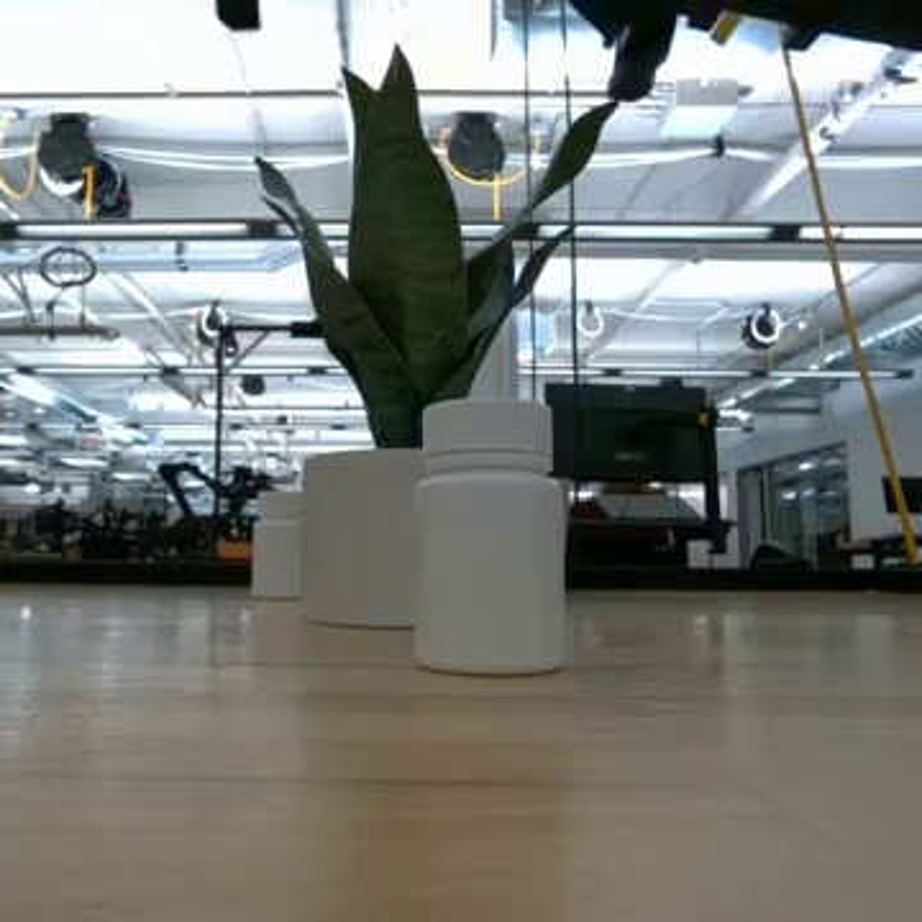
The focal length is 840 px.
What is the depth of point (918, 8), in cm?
31.9
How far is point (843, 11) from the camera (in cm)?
32.7
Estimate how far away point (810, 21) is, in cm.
33.6
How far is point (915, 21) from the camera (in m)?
0.323
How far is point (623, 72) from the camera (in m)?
0.393
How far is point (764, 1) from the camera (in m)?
0.332
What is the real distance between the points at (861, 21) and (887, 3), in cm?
1.1
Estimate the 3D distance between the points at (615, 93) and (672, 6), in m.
0.044
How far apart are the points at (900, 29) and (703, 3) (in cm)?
7.6
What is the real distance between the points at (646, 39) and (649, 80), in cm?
2.4
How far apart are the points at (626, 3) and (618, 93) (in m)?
0.045
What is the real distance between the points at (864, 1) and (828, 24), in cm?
1.7
